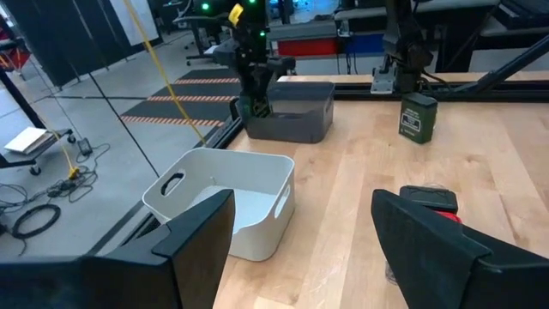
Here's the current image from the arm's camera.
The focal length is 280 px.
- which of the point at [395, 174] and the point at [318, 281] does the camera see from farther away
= point at [395, 174]
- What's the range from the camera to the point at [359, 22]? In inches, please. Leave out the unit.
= 37.2
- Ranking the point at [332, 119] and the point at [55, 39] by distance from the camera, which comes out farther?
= point at [55, 39]
